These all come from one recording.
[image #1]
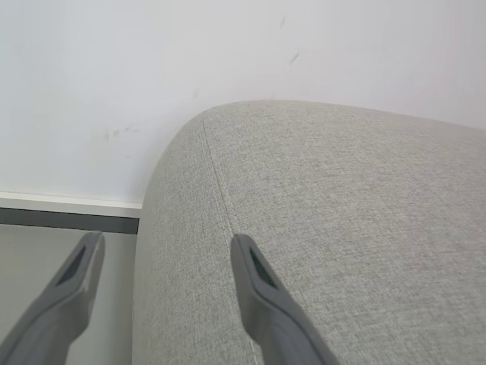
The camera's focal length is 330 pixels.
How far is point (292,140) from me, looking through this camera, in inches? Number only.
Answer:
10.1
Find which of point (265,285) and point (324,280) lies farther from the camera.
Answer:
point (324,280)
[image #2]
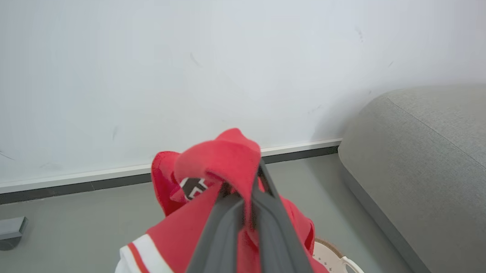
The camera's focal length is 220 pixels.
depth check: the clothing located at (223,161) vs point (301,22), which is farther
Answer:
point (301,22)
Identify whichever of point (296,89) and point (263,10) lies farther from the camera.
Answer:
point (296,89)
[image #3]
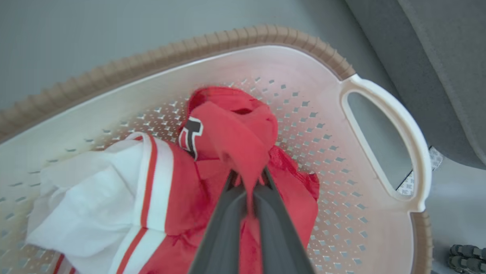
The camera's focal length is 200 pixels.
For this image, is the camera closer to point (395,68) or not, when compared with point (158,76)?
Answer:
No
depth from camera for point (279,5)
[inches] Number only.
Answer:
12.1
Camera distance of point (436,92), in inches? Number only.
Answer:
9.8
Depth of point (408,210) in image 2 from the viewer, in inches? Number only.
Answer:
18.6
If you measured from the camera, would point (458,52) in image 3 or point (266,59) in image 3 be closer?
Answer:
point (266,59) in image 3
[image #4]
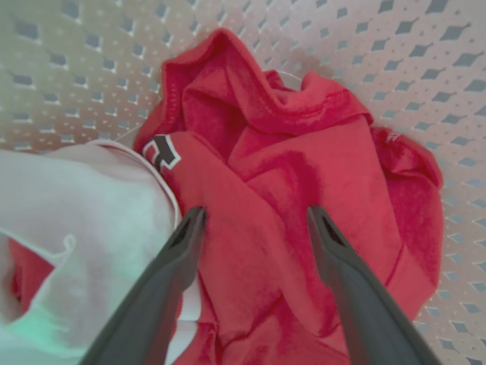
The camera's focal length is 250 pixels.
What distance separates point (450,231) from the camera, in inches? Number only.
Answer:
5.3
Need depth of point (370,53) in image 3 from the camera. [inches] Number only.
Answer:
12.7
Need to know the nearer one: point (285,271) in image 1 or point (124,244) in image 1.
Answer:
point (285,271) in image 1
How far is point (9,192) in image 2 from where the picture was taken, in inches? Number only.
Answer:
21.9
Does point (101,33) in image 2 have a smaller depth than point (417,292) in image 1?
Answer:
No
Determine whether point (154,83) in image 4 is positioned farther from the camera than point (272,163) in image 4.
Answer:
Yes
